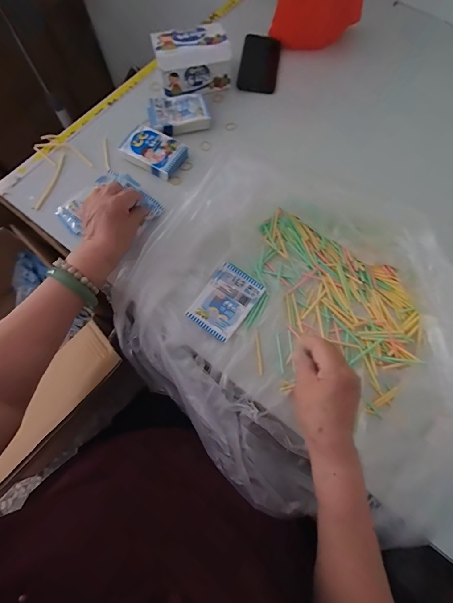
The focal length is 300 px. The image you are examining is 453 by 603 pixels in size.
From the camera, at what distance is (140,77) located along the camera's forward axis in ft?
2.05

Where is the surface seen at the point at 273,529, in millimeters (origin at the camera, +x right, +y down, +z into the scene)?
(60, 293, 386)

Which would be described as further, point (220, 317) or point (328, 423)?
point (220, 317)

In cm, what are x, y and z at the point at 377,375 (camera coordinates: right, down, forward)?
(21.1, 10.3, 42.1)

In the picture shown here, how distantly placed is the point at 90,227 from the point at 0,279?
0.35 meters

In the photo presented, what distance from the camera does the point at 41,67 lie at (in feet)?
3.20

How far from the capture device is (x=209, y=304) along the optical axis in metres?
0.45

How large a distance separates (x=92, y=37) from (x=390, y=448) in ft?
5.17

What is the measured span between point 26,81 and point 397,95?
1.09 meters

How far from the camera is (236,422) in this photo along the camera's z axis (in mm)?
392

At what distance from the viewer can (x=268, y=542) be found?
37.9 centimetres

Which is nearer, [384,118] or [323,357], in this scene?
[323,357]

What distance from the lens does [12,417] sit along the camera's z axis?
34.8 centimetres

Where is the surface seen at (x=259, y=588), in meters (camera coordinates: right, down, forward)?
(0.038, 0.333, 0.348)

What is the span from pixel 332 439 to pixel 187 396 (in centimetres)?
18.0

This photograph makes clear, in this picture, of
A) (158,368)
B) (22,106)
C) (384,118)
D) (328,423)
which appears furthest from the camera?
(22,106)

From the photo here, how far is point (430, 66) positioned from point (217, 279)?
744 millimetres

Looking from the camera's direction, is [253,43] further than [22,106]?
No

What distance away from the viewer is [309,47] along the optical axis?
0.63m

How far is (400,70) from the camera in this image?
0.71m

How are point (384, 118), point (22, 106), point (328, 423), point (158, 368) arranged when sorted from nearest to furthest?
point (328, 423), point (158, 368), point (384, 118), point (22, 106)

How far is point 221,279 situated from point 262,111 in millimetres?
369

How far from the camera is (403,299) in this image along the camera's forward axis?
17.71 inches
